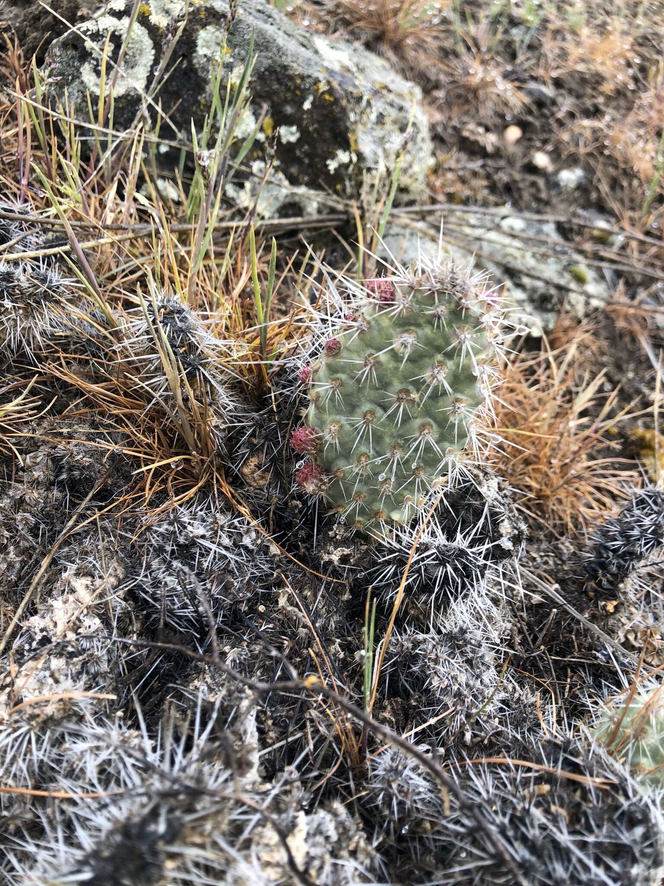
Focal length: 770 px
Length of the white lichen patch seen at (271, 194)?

It's 4.2 centimetres long.

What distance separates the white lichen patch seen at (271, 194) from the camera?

It's roughly 35.2 centimetres from the lens.

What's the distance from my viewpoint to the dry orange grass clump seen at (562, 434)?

Somewhere near 33.4 centimetres.

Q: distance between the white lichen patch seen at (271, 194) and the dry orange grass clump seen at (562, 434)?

Somewhere around 16.8 centimetres.

